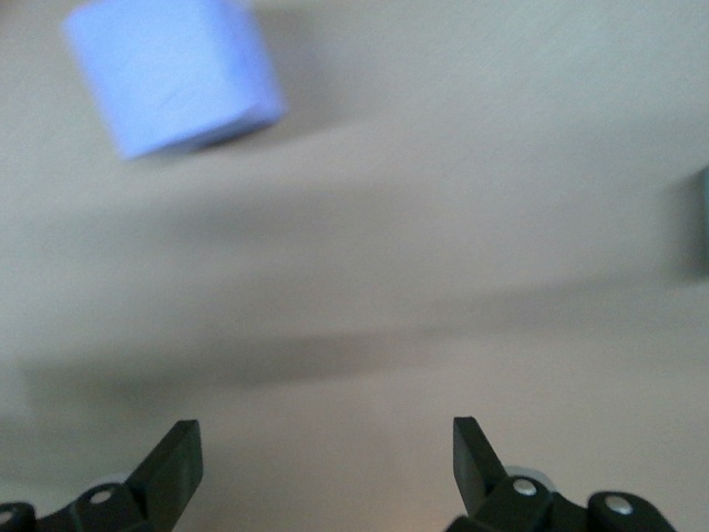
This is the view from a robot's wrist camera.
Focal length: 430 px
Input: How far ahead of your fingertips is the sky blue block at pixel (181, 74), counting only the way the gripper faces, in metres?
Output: 0.027
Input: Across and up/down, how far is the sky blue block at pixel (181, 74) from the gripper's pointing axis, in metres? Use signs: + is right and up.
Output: (-0.061, 0.137)
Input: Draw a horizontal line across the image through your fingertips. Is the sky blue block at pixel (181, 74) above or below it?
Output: above
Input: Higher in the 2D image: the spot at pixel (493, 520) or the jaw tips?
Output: the jaw tips
